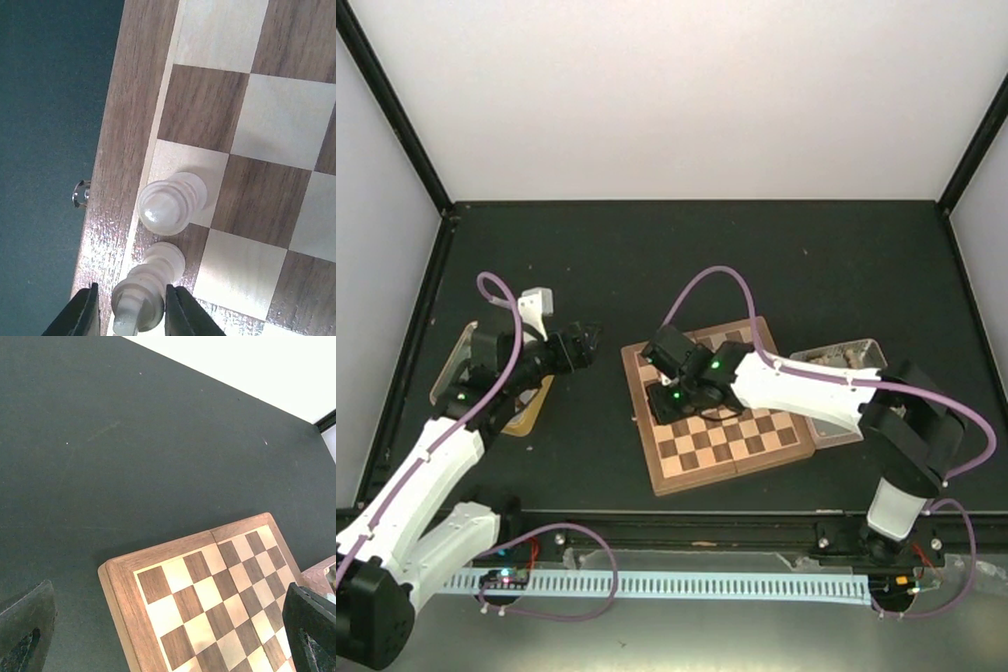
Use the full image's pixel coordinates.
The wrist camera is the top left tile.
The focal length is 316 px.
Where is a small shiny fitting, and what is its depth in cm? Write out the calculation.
Pixel: (81, 193)
Edges: (79, 207), (82, 180)
Span in the image = sqrt((82 - 79)**2 + (207 - 180)**2) = 27 px
Real span ~ 1.4 cm
Distance from the camera = focal length * real span / span in the image = 316 * 1.4 / 27 = 16.4 cm
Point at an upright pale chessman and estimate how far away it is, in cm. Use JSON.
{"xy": [145, 277], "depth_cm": 9.8}
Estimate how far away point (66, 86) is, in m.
0.169
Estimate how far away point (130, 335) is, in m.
0.085
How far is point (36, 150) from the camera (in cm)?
17.9
